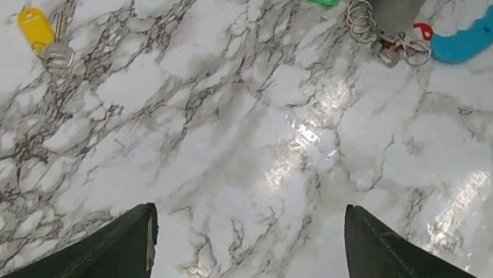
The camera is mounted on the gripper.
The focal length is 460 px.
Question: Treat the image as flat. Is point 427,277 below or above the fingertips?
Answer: Below

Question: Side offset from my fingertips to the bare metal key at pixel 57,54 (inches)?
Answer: Left: 7.0 in

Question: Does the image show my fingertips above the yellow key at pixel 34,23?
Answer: Nope

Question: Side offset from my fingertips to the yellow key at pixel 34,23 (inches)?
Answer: Left: 7.9 in

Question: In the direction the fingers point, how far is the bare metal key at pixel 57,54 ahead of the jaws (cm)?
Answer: 24.1 cm

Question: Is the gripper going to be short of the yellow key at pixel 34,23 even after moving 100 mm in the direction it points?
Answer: Yep

